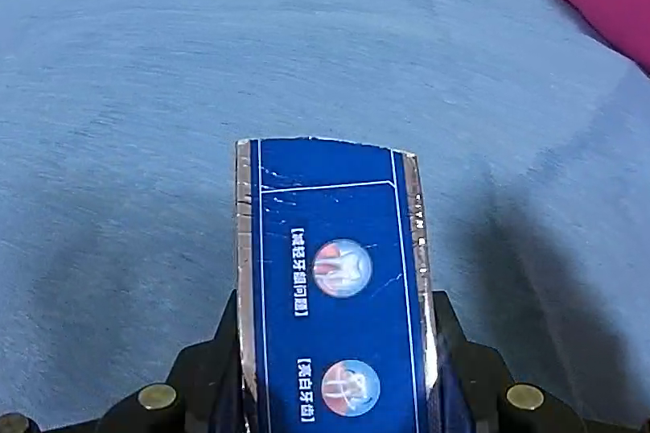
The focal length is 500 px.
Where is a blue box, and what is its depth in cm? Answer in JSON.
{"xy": [341, 386], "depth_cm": 8.7}
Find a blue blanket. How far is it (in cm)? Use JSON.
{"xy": [14, 223], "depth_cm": 24.9}
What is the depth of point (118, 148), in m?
0.295
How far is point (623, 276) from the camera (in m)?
0.274
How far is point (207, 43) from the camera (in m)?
0.367
